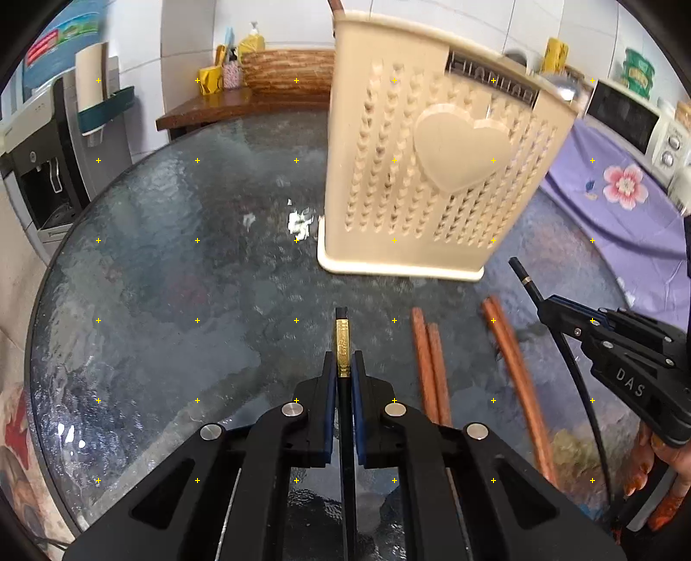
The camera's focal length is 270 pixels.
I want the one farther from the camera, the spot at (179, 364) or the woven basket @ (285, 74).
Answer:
the woven basket @ (285, 74)
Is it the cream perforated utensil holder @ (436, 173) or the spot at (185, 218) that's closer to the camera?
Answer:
the cream perforated utensil holder @ (436, 173)
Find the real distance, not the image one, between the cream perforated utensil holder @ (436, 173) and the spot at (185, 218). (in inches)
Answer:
8.4 in
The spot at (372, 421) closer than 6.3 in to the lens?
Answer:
yes
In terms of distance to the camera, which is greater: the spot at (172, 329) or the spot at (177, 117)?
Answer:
the spot at (177, 117)
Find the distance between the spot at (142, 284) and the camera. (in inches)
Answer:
6.2 in
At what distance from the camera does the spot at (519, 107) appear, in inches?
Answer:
3.4 in
